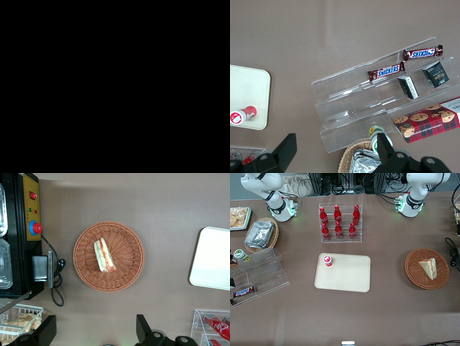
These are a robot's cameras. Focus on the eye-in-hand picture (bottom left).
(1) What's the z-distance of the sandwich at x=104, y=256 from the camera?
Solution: around 529 millimetres
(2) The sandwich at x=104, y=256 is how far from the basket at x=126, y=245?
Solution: around 126 millimetres
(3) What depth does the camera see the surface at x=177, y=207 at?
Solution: around 587 millimetres
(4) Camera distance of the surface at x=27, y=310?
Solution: around 657 millimetres
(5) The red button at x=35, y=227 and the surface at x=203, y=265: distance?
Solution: around 721 millimetres
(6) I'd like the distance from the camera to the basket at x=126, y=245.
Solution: around 602 millimetres
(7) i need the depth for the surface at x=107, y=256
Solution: around 525 millimetres
